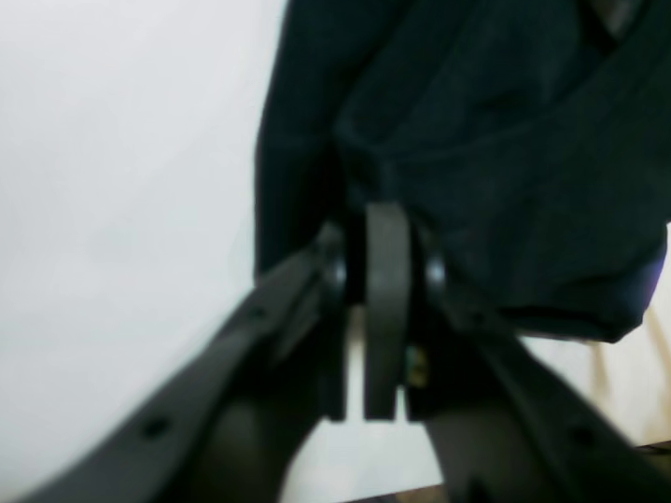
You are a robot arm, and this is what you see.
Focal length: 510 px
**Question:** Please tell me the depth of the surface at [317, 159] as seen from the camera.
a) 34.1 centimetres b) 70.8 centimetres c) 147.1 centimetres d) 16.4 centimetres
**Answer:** d

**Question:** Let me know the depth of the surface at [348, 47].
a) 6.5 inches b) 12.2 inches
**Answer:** a

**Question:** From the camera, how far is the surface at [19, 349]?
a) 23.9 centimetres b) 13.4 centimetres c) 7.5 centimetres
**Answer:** b

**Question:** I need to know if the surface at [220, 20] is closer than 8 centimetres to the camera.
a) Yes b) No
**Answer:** b

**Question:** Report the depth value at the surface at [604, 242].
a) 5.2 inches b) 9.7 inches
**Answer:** b

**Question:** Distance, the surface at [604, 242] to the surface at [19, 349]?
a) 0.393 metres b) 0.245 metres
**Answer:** b

